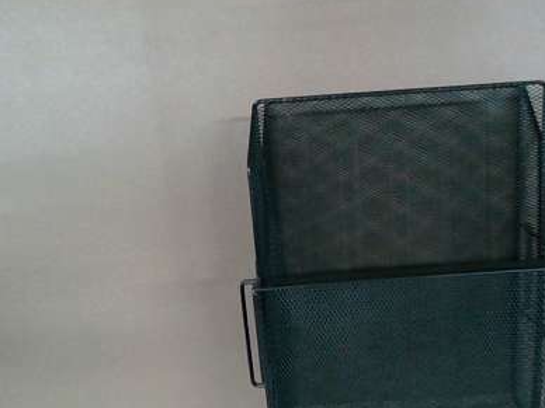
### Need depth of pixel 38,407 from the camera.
The camera is 59.8 centimeters from pixel 38,407.

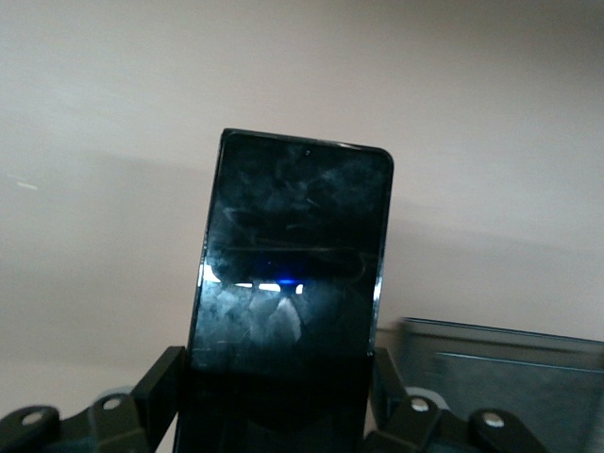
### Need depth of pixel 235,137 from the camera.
The camera is 14.3 centimeters from pixel 235,137.

